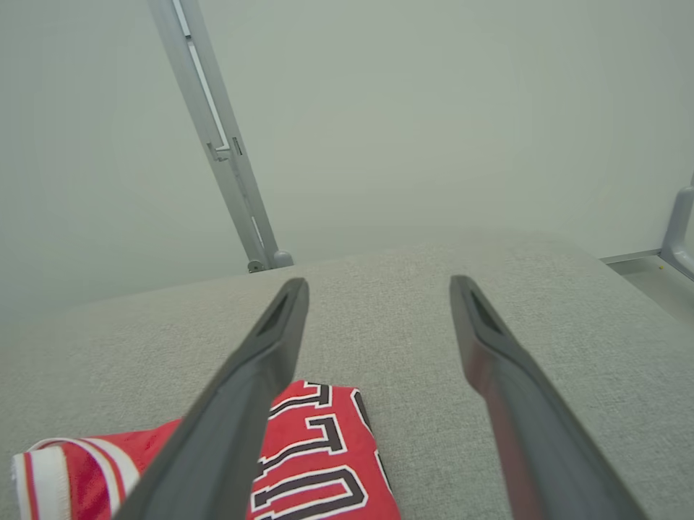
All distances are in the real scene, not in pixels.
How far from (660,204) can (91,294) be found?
137.0 cm

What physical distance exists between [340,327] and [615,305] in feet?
0.886

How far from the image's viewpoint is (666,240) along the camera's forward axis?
83.7cm

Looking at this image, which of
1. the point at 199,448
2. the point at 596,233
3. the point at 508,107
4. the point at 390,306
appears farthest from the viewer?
the point at 596,233

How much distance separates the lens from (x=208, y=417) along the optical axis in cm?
6.5

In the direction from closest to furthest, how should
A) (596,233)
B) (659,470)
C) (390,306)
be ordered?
1. (659,470)
2. (390,306)
3. (596,233)

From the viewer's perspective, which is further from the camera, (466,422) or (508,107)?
(508,107)

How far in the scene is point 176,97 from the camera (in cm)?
65.6

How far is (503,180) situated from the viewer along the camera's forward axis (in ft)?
2.476

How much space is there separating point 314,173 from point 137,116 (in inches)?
13.43

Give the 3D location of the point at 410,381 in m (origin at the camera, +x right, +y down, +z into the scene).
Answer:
(0.052, 0.099, 0.288)

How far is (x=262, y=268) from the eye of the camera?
32.87 inches

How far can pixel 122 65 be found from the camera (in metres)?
0.628

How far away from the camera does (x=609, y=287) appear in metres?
0.355

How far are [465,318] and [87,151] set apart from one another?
2.759 feet

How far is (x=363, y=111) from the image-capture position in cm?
68.2

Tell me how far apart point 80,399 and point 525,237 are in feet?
1.792

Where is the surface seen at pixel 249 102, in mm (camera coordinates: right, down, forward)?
(-182, -294, 671)

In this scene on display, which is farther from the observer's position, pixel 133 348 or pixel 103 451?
pixel 133 348

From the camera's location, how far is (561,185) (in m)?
0.763

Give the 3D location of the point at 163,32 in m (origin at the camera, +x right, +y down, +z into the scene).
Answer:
(-0.311, -0.388, 0.604)

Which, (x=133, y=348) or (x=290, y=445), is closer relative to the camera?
(x=290, y=445)

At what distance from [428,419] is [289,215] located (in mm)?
602
